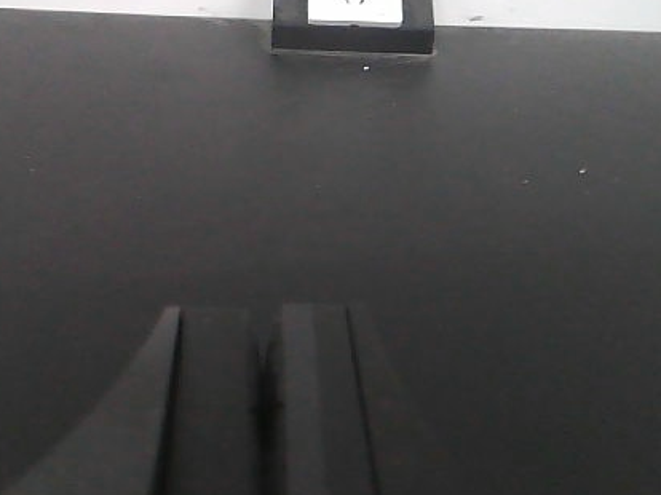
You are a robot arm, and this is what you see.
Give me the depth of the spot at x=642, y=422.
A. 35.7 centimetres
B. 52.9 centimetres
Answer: A
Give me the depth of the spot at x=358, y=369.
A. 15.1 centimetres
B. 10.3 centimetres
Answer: B
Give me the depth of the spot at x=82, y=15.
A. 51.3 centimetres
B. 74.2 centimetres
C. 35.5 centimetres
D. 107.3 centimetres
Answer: B
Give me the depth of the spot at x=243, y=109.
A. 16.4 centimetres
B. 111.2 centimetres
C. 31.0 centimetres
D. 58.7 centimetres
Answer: D
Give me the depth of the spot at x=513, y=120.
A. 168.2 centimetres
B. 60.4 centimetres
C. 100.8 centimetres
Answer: B
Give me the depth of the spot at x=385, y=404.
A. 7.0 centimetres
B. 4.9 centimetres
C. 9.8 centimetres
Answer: C
